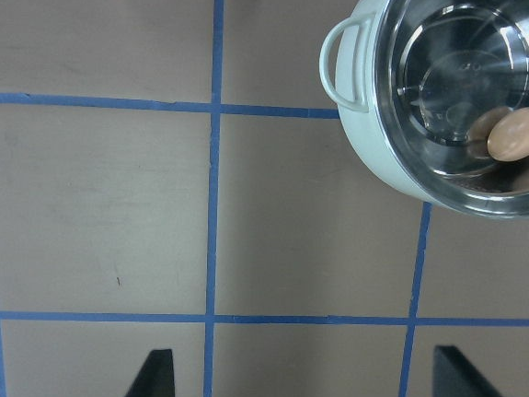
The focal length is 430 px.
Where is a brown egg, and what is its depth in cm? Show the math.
Position in the image: (516, 137)
Edges: (509, 114), (528, 154)
Apparent size = √((528 - 509)² + (154 - 114)²) = 44 px
Actual size ≈ 4.1 cm
Distance = focal length · actual size / apparent size = 430 · 4.1 / 44 = 40.1 cm
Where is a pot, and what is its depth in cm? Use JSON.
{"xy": [436, 54], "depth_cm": 40.4}
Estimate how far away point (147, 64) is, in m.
0.430
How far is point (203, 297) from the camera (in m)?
0.485
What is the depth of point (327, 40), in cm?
32.7
